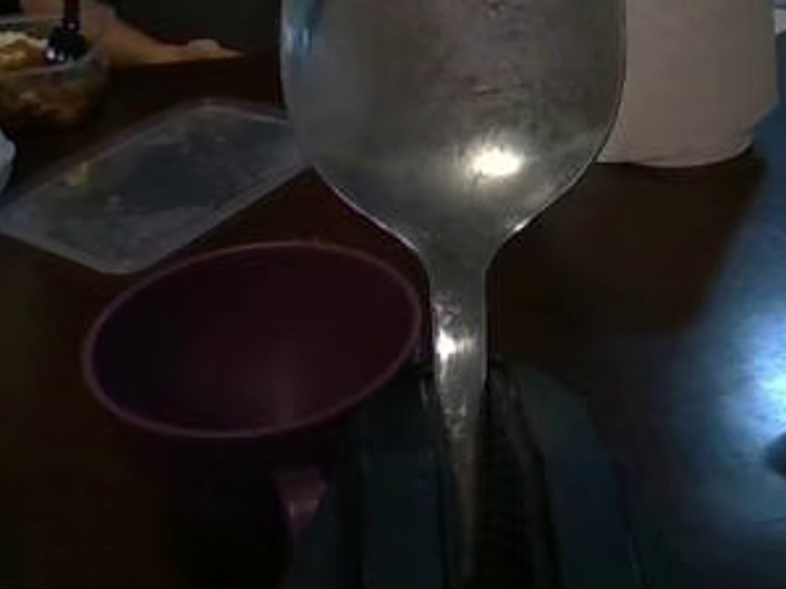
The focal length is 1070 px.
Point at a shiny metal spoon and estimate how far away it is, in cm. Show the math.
Position in the image: (454, 58)
Edges: (307, 149), (598, 149)
Size in the image = 598 - 307 = 291 px
Actual size ≈ 3.4 cm
Depth = focal length × actual size / size in the image = 1070 × 3.4 / 291 = 12.5 cm
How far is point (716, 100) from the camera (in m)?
0.47
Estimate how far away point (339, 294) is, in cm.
32.8
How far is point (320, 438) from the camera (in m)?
0.25
